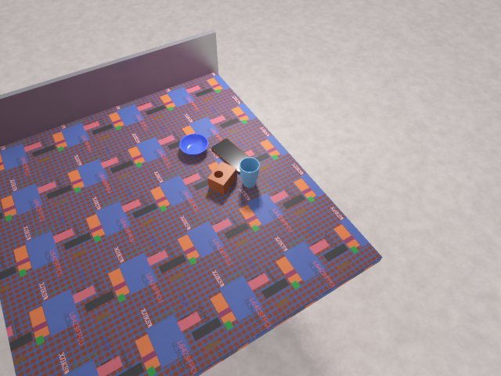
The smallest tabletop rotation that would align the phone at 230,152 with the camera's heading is 43°.
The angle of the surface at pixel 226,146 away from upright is 90°.
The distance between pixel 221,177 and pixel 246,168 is 84 mm.
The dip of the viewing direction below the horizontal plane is 53°.
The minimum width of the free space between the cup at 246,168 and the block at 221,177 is 15 mm.
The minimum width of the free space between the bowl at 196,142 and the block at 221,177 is 84 mm.
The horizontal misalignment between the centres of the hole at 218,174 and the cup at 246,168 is 92 mm.
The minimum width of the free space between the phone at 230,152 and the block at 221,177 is 17 mm.
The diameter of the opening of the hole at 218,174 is 28 mm.
